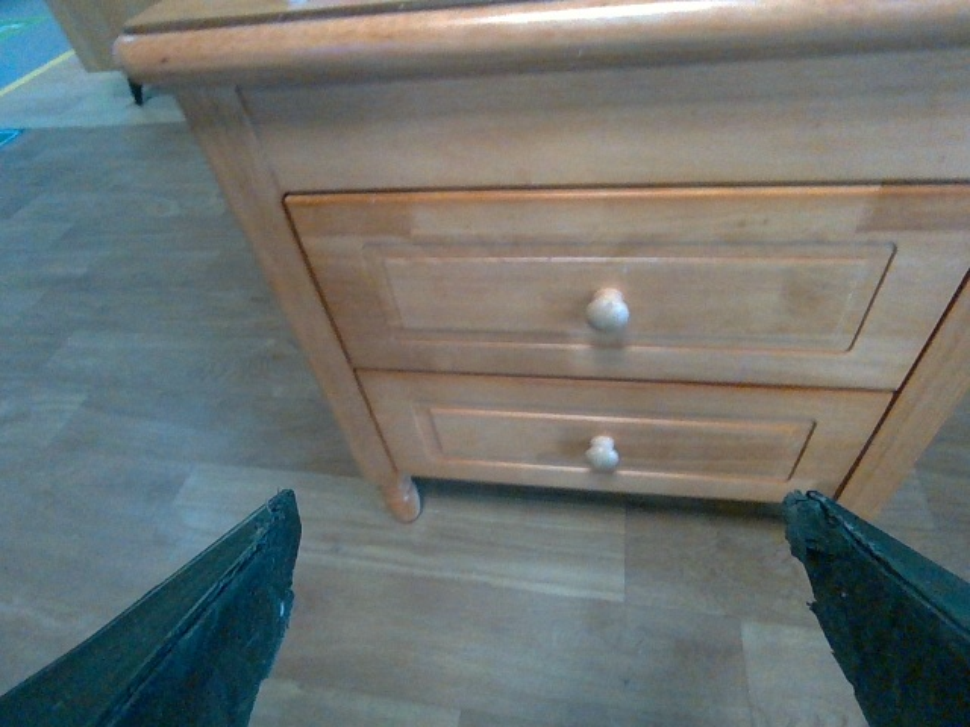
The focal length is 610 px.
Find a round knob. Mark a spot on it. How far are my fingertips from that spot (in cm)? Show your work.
Where the fingertips would meet: at (533, 506), depth ≈ 10.0 cm
Round knob: at (608, 314), depth ≈ 35.8 cm
Ahead = object depth − fingertip depth = 35.8 − 10.0 = 25.8 cm
Right of the fingertips ≈ 6.5 cm
Down from the fingertips ≈ -5.6 cm
Straight-line distance = √(ahead² + right² + down²) = √(25.8² + 6.5² + (-5.6)²) = 27.2 cm
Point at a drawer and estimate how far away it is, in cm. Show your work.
Position in the image: (735, 443)
Edge pixels: (380, 428), (861, 448)
Size in the image = √((861 − 380)² + (448 − 428)²) = 481 px
True size ≈ 37.6 cm
Depth = focal length × true size ÷ size in the image = 610 × 37.6 ÷ 481 = 47.7 cm
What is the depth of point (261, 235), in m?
0.372
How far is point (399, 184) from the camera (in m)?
0.329
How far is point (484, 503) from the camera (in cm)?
67.0
